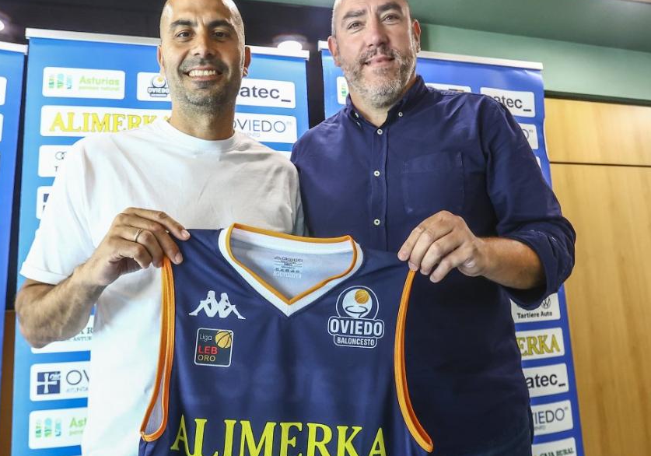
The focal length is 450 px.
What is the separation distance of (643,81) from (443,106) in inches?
108

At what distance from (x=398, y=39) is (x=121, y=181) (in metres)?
0.86

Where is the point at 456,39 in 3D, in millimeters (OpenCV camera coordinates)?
(789, -1129, 2775)

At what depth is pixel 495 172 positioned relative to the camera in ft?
4.01

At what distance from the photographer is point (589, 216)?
2883 mm

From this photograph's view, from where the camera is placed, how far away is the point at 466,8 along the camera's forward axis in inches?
104

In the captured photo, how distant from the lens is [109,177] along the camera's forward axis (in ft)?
3.79

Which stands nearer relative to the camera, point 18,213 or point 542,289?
point 542,289

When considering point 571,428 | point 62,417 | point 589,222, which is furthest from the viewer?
point 589,222

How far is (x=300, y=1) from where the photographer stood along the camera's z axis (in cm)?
242

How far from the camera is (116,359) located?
3.43 ft

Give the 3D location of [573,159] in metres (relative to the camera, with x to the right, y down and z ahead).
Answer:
(1.58, -0.43, 2.93)

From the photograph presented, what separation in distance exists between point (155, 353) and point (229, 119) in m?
0.67

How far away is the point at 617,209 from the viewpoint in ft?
9.71

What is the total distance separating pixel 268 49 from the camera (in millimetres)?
2209

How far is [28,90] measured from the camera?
76.5 inches

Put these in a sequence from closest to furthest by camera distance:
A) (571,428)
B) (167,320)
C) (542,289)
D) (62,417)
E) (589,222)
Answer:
(167,320)
(542,289)
(62,417)
(571,428)
(589,222)

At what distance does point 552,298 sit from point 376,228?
1.58 metres

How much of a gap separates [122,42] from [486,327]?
192 centimetres

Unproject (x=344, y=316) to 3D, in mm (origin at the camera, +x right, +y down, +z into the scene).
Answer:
(39, 179, 908)

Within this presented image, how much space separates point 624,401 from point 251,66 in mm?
2867

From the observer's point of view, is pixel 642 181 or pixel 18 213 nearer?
pixel 18 213
